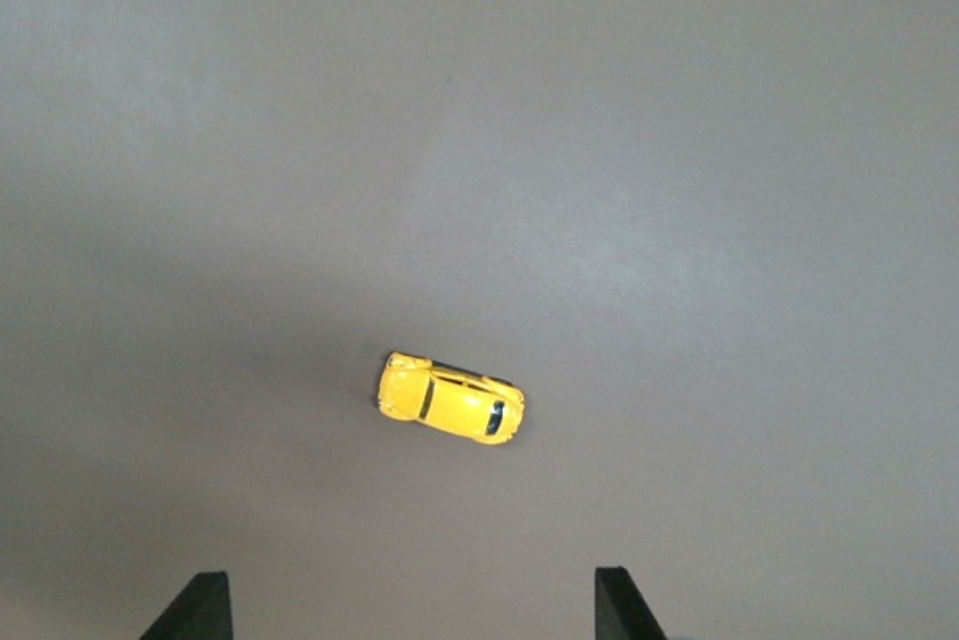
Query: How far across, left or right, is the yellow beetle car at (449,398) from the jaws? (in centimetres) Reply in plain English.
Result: That's 0.9 cm to the right.
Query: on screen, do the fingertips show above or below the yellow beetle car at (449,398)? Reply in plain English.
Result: The fingertips appear below the yellow beetle car at (449,398) in the photo.
